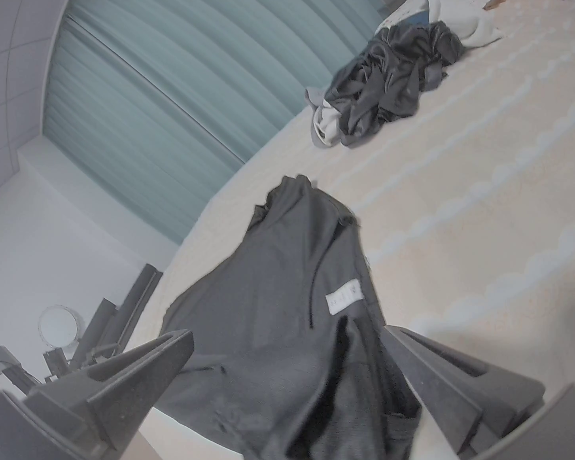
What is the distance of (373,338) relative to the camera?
0.125 meters

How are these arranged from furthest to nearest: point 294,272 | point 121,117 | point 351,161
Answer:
point 121,117 > point 351,161 > point 294,272

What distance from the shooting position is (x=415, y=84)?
0.849 ft

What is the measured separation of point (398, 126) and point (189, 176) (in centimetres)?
201.1

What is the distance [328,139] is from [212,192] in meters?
1.819

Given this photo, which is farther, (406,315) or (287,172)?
(287,172)

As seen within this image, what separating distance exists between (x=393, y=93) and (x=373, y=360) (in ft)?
1.160

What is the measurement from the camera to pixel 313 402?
0.114 m

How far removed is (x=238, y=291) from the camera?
1.011 feet

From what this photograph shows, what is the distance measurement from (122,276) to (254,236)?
2.512 m

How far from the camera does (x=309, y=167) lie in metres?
0.421

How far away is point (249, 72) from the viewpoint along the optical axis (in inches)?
48.78

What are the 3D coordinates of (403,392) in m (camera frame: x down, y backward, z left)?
(0.094, -0.090, -0.068)

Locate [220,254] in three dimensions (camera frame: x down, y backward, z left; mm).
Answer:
(62, -507, 171)

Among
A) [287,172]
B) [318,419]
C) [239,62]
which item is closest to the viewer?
[318,419]

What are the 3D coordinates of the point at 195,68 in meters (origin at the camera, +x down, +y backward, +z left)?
(-1.223, -1.215, 0.683)

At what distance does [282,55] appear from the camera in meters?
1.149

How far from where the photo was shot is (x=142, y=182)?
1.931 metres

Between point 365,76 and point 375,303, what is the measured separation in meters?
0.365

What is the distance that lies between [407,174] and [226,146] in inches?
67.60

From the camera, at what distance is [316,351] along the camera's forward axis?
14.7 centimetres

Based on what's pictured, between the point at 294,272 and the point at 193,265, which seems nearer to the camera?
the point at 294,272

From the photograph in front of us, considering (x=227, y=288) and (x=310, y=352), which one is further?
(x=227, y=288)
